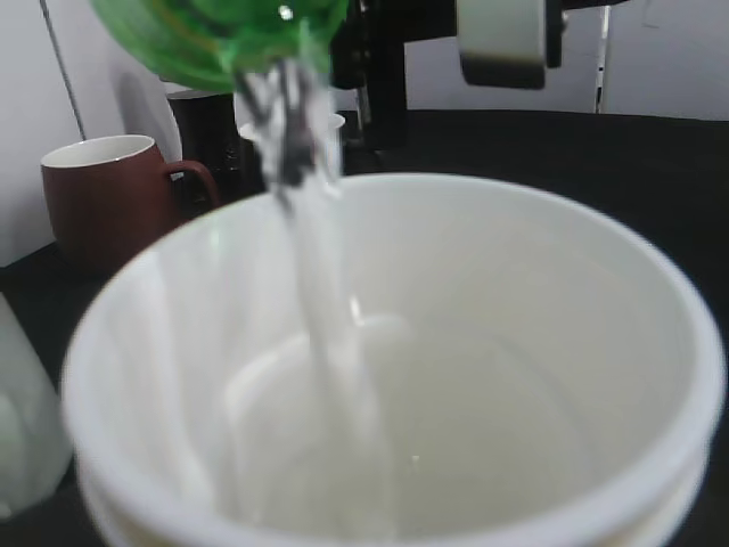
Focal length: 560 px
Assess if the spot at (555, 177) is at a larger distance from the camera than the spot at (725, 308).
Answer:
Yes
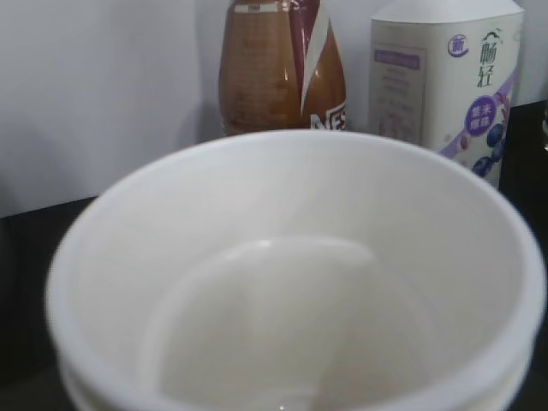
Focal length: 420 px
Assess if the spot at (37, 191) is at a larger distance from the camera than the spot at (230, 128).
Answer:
Yes
